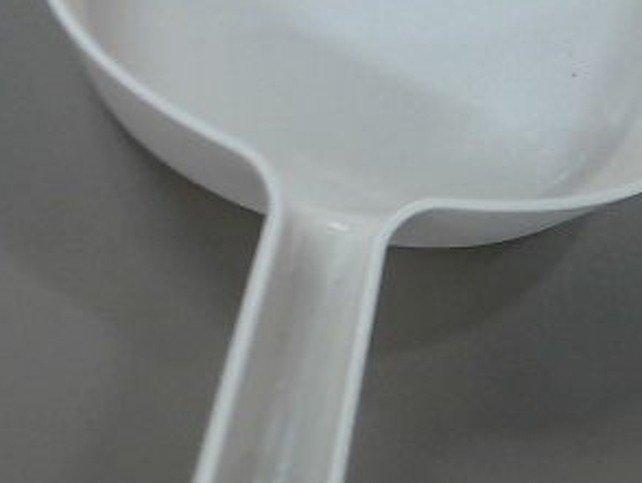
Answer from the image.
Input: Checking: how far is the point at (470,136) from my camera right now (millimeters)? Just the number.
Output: 345
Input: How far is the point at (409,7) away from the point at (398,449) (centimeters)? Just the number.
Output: 15.1
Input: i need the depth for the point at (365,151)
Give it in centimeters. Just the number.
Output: 33.6
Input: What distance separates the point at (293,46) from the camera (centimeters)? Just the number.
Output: 34.4
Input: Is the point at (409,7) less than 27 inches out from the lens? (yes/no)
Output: Yes
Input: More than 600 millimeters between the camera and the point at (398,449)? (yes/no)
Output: No
